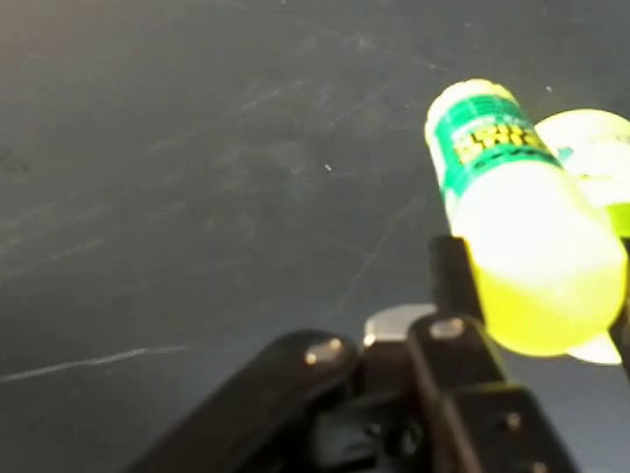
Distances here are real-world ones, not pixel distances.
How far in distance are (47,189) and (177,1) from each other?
129 mm

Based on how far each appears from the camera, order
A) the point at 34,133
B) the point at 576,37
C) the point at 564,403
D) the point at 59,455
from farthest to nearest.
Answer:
1. the point at 59,455
2. the point at 564,403
3. the point at 34,133
4. the point at 576,37

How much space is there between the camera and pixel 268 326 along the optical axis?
0.501 metres

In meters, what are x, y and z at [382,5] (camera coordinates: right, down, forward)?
(0.032, -0.111, 0.402)

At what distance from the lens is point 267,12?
40.8cm

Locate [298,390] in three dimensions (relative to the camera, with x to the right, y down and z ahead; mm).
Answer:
(-2, 20, 111)

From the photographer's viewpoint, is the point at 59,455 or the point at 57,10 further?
the point at 59,455

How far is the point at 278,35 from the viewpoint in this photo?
0.414 meters

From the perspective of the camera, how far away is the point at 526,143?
20.1cm

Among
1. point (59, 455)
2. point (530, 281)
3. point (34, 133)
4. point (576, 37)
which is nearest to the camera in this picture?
point (530, 281)

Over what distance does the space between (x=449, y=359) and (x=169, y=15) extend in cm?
33.2

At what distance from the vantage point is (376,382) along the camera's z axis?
0.404 ft

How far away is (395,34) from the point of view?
0.407 metres

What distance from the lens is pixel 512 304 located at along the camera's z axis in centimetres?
16.2

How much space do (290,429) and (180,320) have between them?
40.6cm

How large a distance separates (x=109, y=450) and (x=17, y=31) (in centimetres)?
27.1

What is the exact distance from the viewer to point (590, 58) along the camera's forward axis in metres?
0.405

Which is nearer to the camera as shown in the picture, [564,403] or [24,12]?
[24,12]

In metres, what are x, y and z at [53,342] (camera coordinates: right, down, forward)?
(-0.152, 0.062, 0.519)

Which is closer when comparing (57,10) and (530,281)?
(530,281)

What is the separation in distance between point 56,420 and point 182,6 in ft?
0.920

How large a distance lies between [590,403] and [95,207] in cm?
31.3

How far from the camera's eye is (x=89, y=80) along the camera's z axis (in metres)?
0.435
